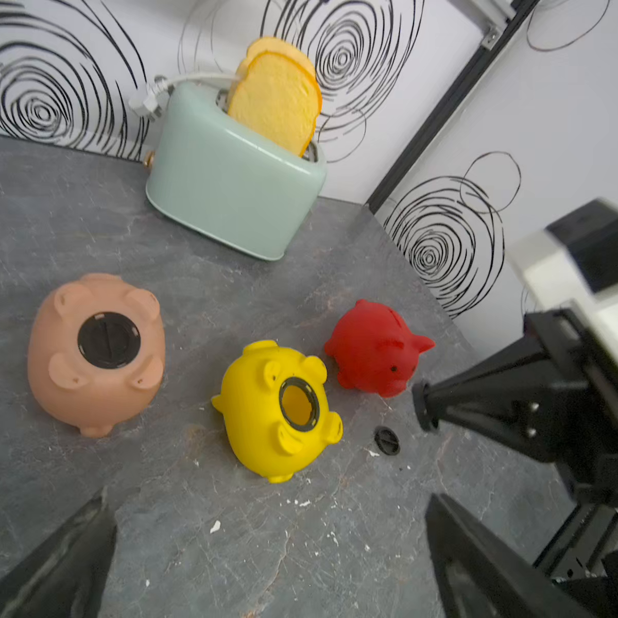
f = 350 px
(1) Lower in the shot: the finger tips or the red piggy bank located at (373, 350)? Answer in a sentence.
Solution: The finger tips are lower in the shot.
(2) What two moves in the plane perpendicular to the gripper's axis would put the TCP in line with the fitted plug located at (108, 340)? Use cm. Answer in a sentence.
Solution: To line the gripper up with the fitted plug located at (108, 340) in its own frame, it should move 12.2 centimeters left and 4.9 centimeters down.
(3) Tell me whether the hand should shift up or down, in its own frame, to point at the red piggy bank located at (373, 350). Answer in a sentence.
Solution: For pointing at the red piggy bank located at (373, 350), the required vertical shift in the gripper frame is down.
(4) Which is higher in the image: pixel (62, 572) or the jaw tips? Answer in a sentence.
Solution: The jaw tips are higher in the image.
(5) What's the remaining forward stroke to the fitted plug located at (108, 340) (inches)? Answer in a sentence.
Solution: Measured along the approach axis, the fingertips are short of the fitted plug located at (108, 340) by 6.5 inches.
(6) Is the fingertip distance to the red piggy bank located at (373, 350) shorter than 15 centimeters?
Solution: no
